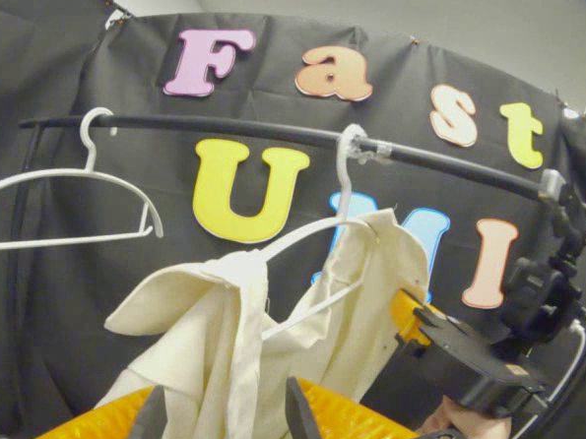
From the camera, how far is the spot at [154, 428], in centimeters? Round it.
9 centimeters
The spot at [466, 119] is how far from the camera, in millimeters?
860 millimeters
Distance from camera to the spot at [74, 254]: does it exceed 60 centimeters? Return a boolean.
True
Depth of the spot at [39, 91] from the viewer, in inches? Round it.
29 inches
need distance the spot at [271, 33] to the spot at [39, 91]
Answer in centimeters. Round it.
87 centimeters
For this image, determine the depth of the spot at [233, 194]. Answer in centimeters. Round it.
91 centimeters
